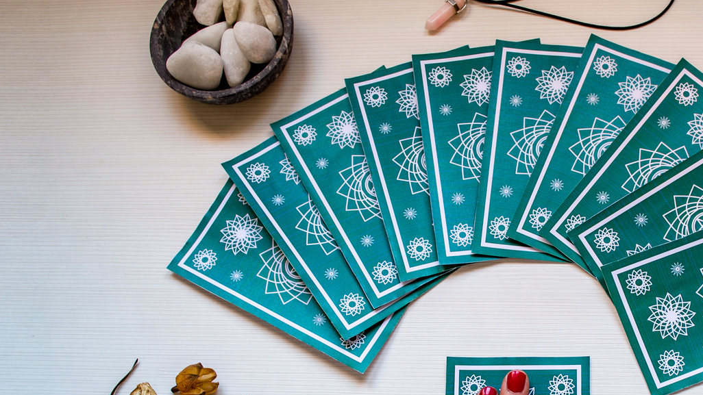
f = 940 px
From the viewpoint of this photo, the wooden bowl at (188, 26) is 0.513 m away.
